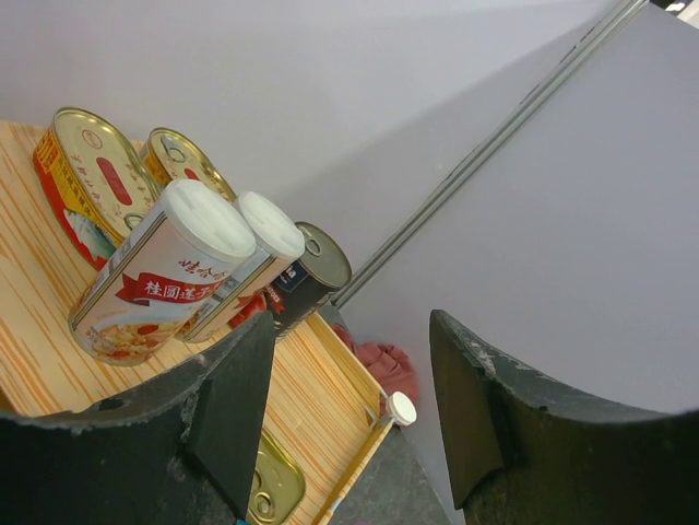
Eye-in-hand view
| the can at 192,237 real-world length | 0.13 m. |
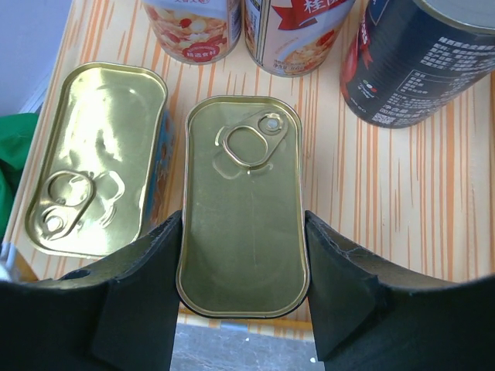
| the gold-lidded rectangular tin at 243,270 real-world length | 0.10 m. |
